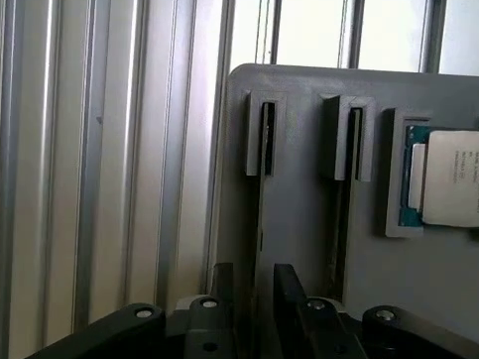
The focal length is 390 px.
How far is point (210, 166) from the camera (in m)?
0.188
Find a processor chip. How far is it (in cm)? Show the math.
Position in the image: (466, 179)
Edges: (464, 226), (470, 131)
Apparent size = √((470 - 464)² + (226 - 131)²) = 95 px
Physical size ≈ 4.2 cm
Depth = focal length · physical size / apparent size = 390 · 4.2 / 95 = 17.2 cm
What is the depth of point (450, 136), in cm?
16.8
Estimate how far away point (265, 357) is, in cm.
18.3
